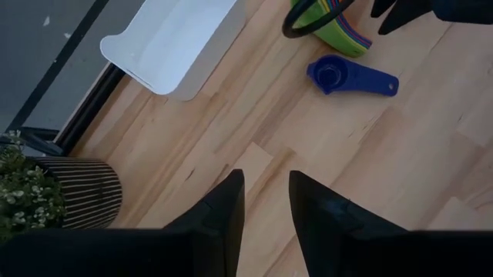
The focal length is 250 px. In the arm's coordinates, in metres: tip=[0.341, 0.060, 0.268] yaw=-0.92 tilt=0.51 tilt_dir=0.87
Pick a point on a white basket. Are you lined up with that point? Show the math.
White basket: at (170, 47)
Going straight down, the gripper lands at: (278, 179)
Error right in the picture ≈ -0.176 m
Error up in the picture ≈ 0.222 m
Picture right, in the arm's axes = (cos(yaw), sin(yaw)) = (cos(-0.92), sin(-0.92)) = (0.606, -0.796)
Picture up, in the arm's axes = (-sin(yaw), cos(yaw)) = (0.796, 0.606)
Move = error right · picture right + error up · picture up = -0.176 · (0.606, -0.796) + 0.222 · (0.796, 0.606) = (0.070, 0.275) m
New position = tip + move = (0.341, 0.060) + (0.070, 0.275) = (0.411, 0.335) m
Distance to move = √(0.070² + 0.275²) = 0.284 m
Lined up (within 0.02 m)? 0.284 ≥ 0.02, so no
